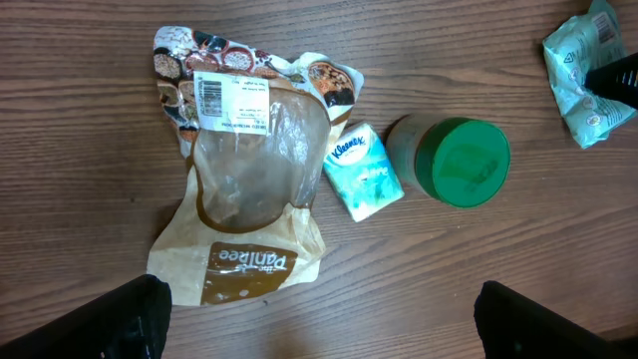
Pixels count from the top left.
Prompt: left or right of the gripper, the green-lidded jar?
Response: The green-lidded jar? right.

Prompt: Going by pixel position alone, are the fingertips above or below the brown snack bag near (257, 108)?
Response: In the picture, the fingertips are below the brown snack bag near (257, 108).

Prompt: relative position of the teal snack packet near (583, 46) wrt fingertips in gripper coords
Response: Shift 254 mm to the right, 52 mm up and 264 mm forward.

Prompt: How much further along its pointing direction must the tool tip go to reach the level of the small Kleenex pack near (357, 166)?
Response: 181 mm ahead.

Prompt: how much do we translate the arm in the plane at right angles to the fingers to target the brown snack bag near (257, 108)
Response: 43 mm to the left and 19 mm up.

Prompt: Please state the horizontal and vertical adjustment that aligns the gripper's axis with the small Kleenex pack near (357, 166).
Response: To line the gripper up with the small Kleenex pack near (357, 166) in its own frame, it should move 31 mm to the right and 38 mm down.

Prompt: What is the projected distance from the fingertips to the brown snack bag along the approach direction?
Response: 149 mm ahead.

